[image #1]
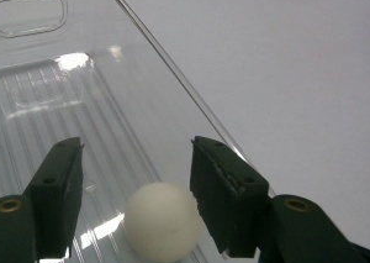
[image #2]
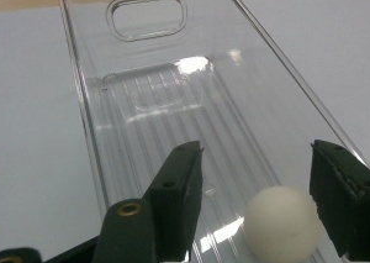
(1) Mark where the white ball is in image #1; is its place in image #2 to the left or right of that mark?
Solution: right
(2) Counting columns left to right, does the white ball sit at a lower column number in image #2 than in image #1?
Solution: no
